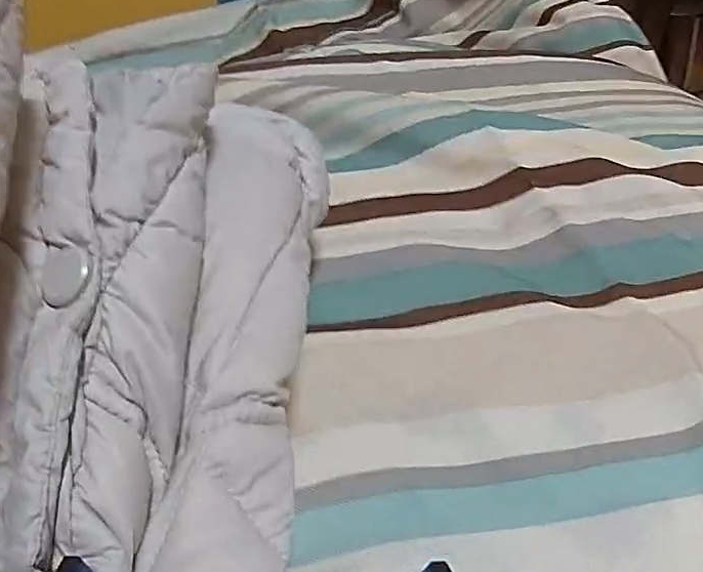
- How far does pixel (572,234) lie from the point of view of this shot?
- 28.6 centimeters
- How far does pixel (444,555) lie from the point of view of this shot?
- 16.1 centimeters
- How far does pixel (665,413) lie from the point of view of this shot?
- 19.9 centimeters
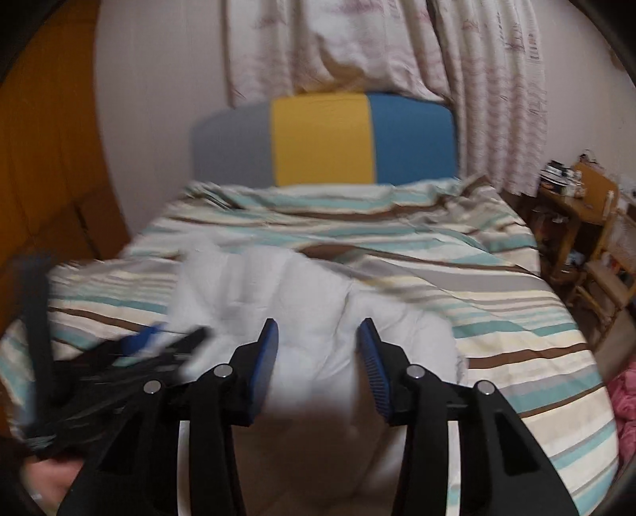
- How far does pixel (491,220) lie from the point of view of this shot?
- 64.2 centimeters
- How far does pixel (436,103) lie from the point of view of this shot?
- 79.6 centimeters
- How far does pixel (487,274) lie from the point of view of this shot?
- 38.1 centimeters
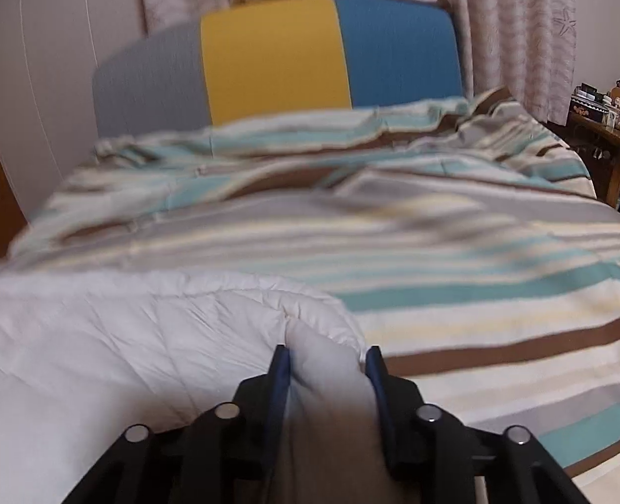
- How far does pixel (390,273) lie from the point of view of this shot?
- 21.0 centimeters
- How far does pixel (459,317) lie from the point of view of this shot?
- 17.5 centimeters
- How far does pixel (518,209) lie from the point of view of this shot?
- 24.6 centimeters
